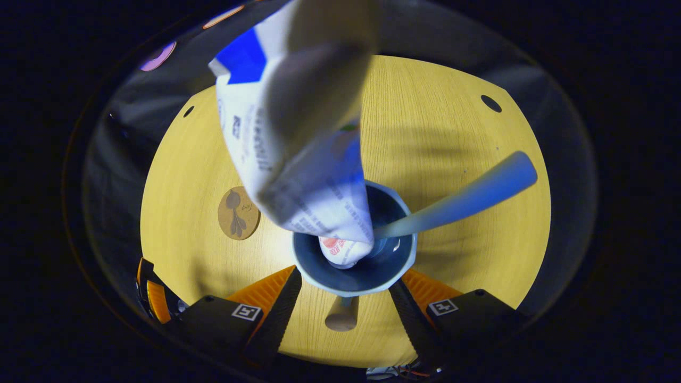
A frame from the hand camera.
> What's the distance to the desk seen at (457,133) from the camera position?
[A] 7.6 inches [B] 23.0 inches [C] 13.2 inches [D] 4.3 inches
A
> How far does the coaster seen at (238,213) lie from the point of view of this shot?
[A] 3.7 inches [B] 8.1 inches [C] 1.7 inches [D] 17.7 inches
B
> how far apart the coaster seen at (238,213) and pixel (377,117)
[A] 14.0 inches [B] 9.7 inches
B
> Quick one: depth of pixel (377,117)?
[A] 6.0 inches [B] 8.4 inches [C] 11.8 inches
B
> State how much farther from the camera pixel (467,106) is than pixel (296,271).
[A] 1.4 inches [B] 0.6 inches [C] 2.9 inches [D] 6.1 inches
C
> Estimate how far from the lens pixel (374,81) is.
[A] 9.3 inches [B] 43.5 inches [C] 20.1 inches [D] 4.3 inches
A
> Tell me how far into the scene pixel (413,148) sits, measured from the camera.
[A] 7.7 inches [B] 15.7 inches [C] 3.8 inches
A
> Tell me if pixel (209,238) is nearer to the camera than 3 inches.
[A] No [B] Yes
A
